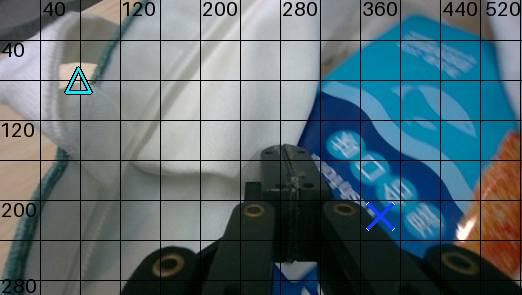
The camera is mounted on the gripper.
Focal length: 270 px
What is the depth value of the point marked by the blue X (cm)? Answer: ~11.7 centimeters
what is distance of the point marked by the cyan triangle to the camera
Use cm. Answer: ~23.4 centimeters
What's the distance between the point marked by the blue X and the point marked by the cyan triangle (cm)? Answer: ~26.0 centimeters
